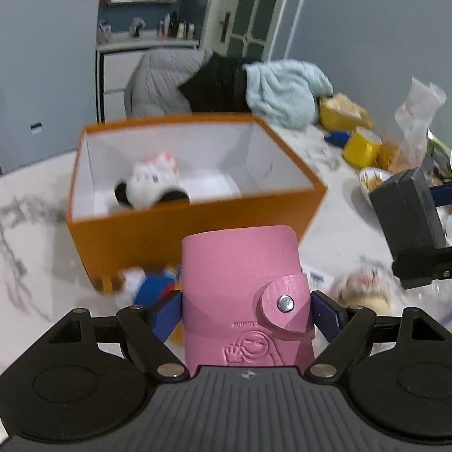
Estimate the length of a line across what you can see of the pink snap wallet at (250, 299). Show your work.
True size ≈ 6.5 cm
Opposite edges: (182, 303), (309, 296)
Size in the image = √((309 - 182)² + (303 - 296)²) = 127 px
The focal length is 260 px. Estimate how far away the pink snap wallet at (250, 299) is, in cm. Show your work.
Distance from the camera = focal length × true size / size in the image = 260 × 6.5 / 127 = 13.3 cm
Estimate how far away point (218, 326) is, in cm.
12.0
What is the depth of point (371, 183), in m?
0.514
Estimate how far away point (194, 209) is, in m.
0.231
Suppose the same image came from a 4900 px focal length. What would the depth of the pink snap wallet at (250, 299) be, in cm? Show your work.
Distance from the camera = focal length × true size / size in the image = 4900 × 6.5 / 127 = 250.8 cm
